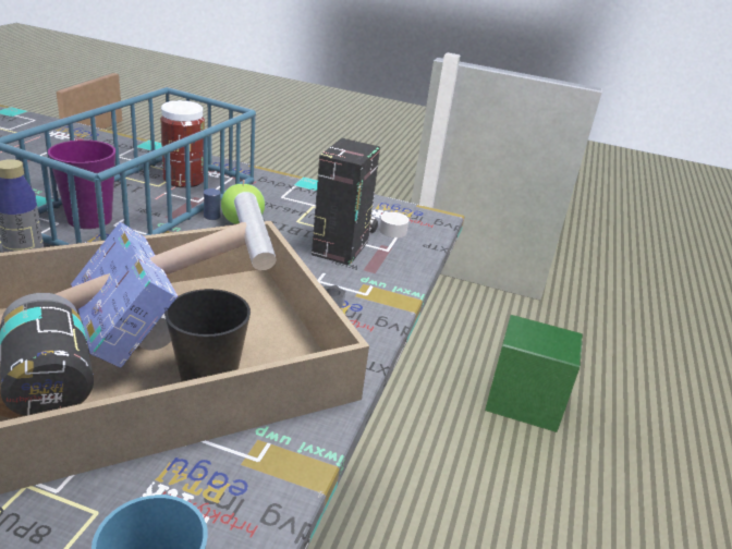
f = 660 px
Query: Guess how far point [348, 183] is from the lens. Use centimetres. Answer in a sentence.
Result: From the viewpoint of this photo, point [348, 183] is 93 centimetres away.
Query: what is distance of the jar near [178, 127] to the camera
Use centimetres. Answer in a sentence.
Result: From where the picture was taken, the jar near [178, 127] is about 109 centimetres away.
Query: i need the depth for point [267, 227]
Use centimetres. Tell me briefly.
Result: The z-distance from the camera to point [267, 227] is 91 centimetres.
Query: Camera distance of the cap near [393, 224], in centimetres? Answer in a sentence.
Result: Looking through the camera, the cap near [393, 224] is about 107 centimetres away.
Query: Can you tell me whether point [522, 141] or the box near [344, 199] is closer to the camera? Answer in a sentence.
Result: Between point [522, 141] and the box near [344, 199], the one more in the foreground is the box near [344, 199].
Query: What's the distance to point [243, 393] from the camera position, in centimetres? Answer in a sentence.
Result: In this image, the depth of point [243, 393] is roughly 65 centimetres.
